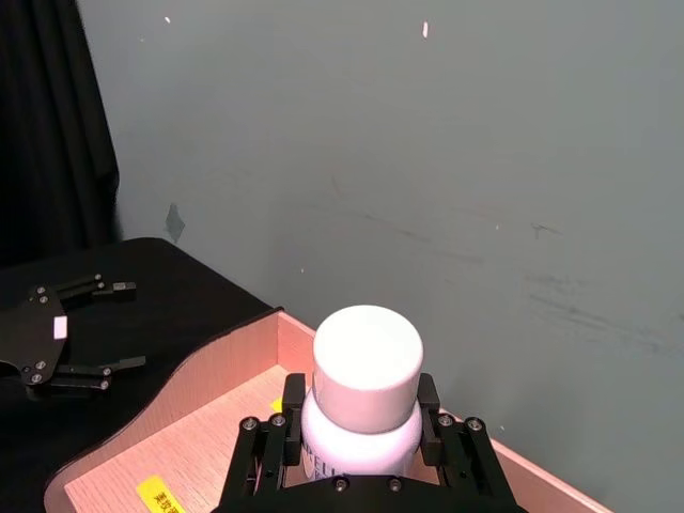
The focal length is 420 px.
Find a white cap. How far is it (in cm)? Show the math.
Position in the image: (367, 347)
Opposite edges: (368, 306), (368, 433)
Apparent span = 433 − 306 = 127 px
Physical span ≈ 3.9 cm
Distance from the camera = focal length × physical span ÷ apparent span = 420 × 3.9 ÷ 127 = 12.9 cm
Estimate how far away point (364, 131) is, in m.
0.42
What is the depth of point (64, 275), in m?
0.66
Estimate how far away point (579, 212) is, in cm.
31.4
